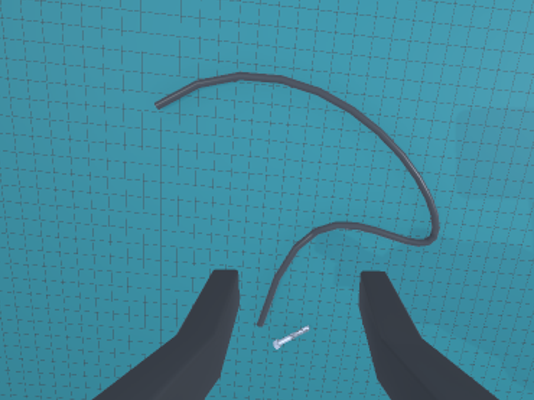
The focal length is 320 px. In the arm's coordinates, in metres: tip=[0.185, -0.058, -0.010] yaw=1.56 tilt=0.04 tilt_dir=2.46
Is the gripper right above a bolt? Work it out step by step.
Bolt: at (290, 337)
Where the gripper would land: (296, 210)
Gap right in the image ≈ -0.003 m
Gap up in the image ≈ -0.080 m
Image right, in the arm's axes = (cos(yaw), sin(yaw)) = (cos(1.56), sin(1.56)) = (0.011, 1.000)
Image up, in the arm's axes = (-sin(yaw), cos(yaw)) = (-1.000, 0.011)
Move = gap right · image right + gap up · image up = -0.003 · (0.011, 1.000) + (-0.080) · (-1.000, 0.011) = (0.080, -0.004) m
New position = tip + move = (0.185, -0.058) + (0.080, -0.004) = (0.265, -0.062) m
Length of the move = √(0.080² + (-0.004)²) = 0.080 m
Lined up (within 0.02 m)? 0.080 ≥ 0.02, so no
